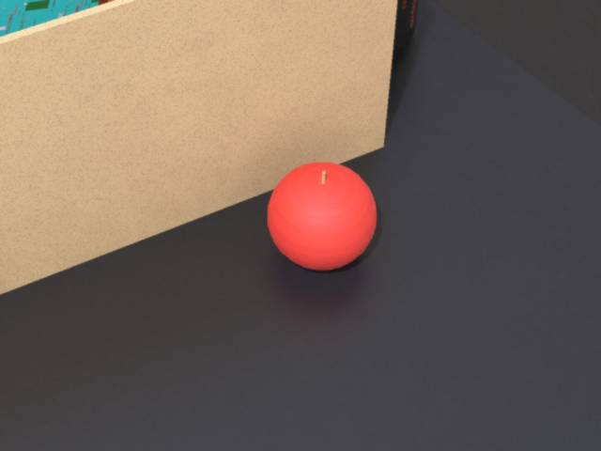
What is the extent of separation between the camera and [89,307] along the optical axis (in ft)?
2.92

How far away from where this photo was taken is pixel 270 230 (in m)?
0.89

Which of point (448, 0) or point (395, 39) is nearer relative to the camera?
point (395, 39)

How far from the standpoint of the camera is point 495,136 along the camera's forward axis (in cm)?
100.4

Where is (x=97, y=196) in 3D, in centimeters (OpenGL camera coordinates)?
(-14.0, 2.0, -87.5)

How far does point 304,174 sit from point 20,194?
0.19 metres

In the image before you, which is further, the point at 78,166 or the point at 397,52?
the point at 397,52

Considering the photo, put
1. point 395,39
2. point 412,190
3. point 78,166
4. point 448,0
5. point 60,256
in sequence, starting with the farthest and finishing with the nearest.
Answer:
point 448,0 > point 395,39 > point 412,190 > point 60,256 > point 78,166

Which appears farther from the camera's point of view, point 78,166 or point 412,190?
point 412,190

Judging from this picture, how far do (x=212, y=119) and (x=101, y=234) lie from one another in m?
0.12

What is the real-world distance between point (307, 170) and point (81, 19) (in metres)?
0.20

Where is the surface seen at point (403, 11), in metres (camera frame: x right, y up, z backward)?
(0.083, 0.173, -1.030)

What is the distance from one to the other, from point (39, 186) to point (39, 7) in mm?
159

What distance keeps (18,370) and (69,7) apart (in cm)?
27.3

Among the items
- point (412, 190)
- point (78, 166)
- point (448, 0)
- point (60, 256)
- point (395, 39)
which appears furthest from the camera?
point (448, 0)

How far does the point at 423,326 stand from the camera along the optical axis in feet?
2.90

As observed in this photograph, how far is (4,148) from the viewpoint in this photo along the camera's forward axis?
801mm

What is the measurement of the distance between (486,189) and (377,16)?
170mm

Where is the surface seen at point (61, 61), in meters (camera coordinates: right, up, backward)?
(-0.145, 0.100, -0.773)

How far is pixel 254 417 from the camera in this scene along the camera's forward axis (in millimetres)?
836

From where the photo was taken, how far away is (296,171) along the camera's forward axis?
2.918 ft

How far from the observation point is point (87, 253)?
0.91 metres

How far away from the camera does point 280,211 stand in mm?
877
